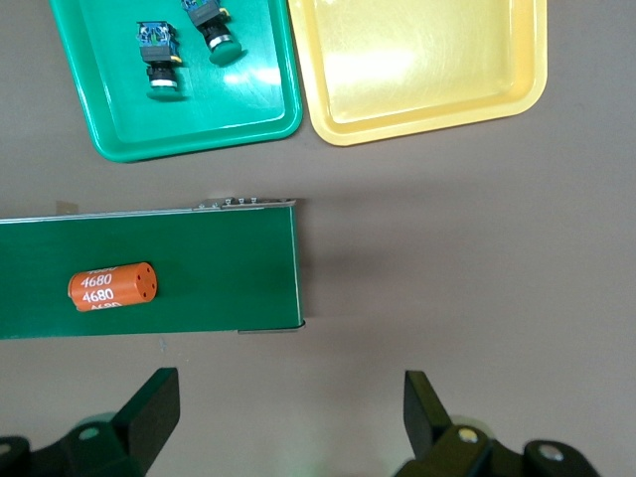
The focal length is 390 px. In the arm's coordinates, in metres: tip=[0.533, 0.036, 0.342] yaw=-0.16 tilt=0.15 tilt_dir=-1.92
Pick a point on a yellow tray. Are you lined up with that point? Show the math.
Yellow tray: pixel (400, 67)
Going straight down, the gripper lands at: (316, 217)
Gap right in the picture ≈ 0.101 m
Gap up in the picture ≈ 0.179 m
Picture right, in the arm's axes = (cos(yaw), sin(yaw)) = (cos(-0.16), sin(-0.16)) = (0.987, -0.159)
Picture up, in the arm's axes = (-sin(yaw), cos(yaw)) = (0.159, 0.987)
Move = gap right × picture right + gap up × picture up = 0.101 × (0.987, -0.159) + 0.179 × (0.159, 0.987) = (0.128, 0.161) m
New position = tip + move = (0.533, 0.036) + (0.128, 0.161) = (0.661, 0.197) m
Distance to move = √(0.128² + 0.161²) = 0.206 m
Lined up (within 0.02 m)? 0.206 ≥ 0.02, so no
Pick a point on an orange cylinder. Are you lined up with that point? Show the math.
Orange cylinder: pixel (124, 285)
Going straight down, the gripper lands at: (316, 217)
Gap right in the picture ≈ -0.210 m
Gap up in the picture ≈ -0.054 m
Picture right, in the arm's axes = (cos(yaw), sin(yaw)) = (cos(-0.16), sin(-0.16)) = (0.987, -0.159)
Picture up, in the arm's axes = (-sin(yaw), cos(yaw)) = (0.159, 0.987)
Move = gap right × picture right + gap up × picture up = -0.210 × (0.987, -0.159) + (-0.054) × (0.159, 0.987) = (-0.216, -0.020) m
New position = tip + move = (0.533, 0.036) + (-0.216, -0.020) = (0.317, 0.016) m
Distance to move = √((-0.216)² + (-0.020)²) = 0.217 m
Lined up (within 0.02 m)? 0.217 ≥ 0.02, so no
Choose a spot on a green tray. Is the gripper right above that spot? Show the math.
Green tray: pixel (243, 101)
Going straight down, the gripper lands at: (316, 217)
Gap right in the picture ≈ -0.085 m
Gap up in the picture ≈ 0.143 m
Picture right, in the arm's axes = (cos(yaw), sin(yaw)) = (cos(-0.16), sin(-0.16)) = (0.987, -0.159)
Picture up, in the arm's axes = (-sin(yaw), cos(yaw)) = (0.159, 0.987)
Move = gap right × picture right + gap up × picture up = -0.085 × (0.987, -0.159) + 0.143 × (0.159, 0.987) = (-0.061, 0.155) m
New position = tip + move = (0.533, 0.036) + (-0.061, 0.155) = (0.472, 0.191) m
Distance to move = √((-0.061)² + 0.155²) = 0.167 m
Lined up (within 0.02 m)? 0.167 ≥ 0.02, so no
